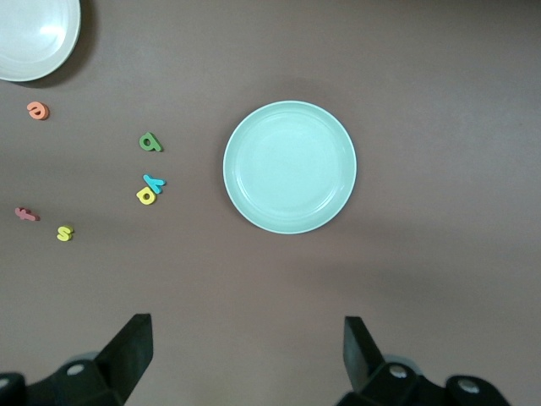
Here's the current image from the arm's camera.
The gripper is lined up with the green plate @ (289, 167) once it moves 4.0 cm right and 7.7 cm up.
